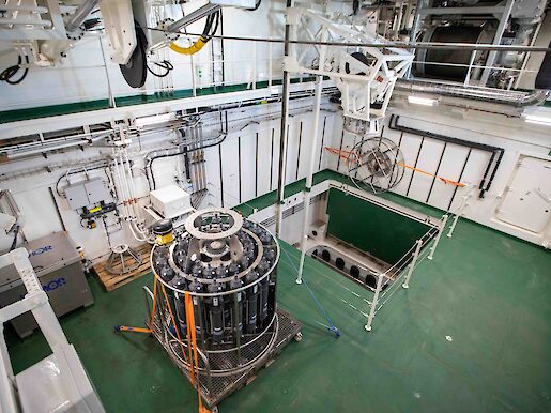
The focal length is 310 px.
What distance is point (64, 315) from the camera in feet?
19.0

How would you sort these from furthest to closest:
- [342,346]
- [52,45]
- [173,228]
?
[173,228], [342,346], [52,45]

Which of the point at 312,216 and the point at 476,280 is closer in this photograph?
the point at 476,280

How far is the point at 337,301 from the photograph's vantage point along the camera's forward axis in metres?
6.44

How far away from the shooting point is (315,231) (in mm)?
11944

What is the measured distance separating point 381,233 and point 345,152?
3210 mm

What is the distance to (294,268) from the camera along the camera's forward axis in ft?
23.9

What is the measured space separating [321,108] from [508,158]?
216 inches

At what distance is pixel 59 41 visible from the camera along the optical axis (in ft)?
13.3

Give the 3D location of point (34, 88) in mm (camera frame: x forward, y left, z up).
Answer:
(5485, 4378, 2147)

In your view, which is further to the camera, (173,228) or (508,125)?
(508,125)

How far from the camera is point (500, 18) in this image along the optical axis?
7.30 m

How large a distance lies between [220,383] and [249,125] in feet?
21.2

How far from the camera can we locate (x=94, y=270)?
6717 mm

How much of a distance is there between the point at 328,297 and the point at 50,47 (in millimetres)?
6317

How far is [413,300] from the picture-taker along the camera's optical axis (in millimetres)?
6510

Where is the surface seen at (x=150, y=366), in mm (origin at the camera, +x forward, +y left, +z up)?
(5039, 2073, -2643)

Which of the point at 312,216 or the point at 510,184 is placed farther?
the point at 312,216

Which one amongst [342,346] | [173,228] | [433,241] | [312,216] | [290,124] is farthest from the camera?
[312,216]

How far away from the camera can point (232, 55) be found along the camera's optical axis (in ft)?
25.8

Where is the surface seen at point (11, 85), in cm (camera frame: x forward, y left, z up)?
(526, 462, 212)

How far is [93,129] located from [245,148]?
4.08 m

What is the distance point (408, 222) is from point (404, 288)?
330 centimetres
